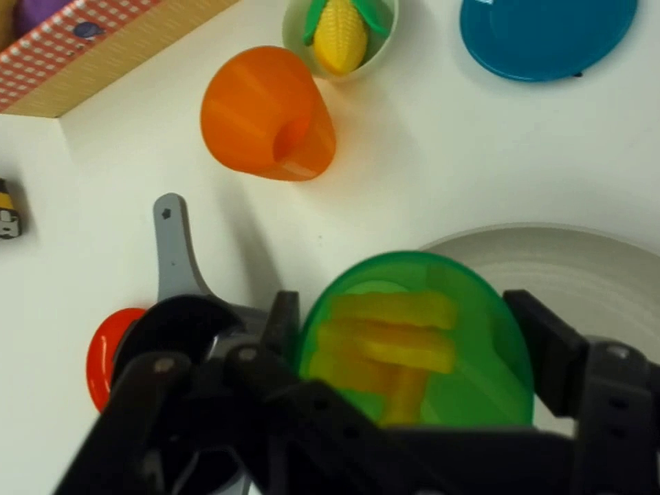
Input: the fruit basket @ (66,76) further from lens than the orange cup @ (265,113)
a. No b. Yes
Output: b
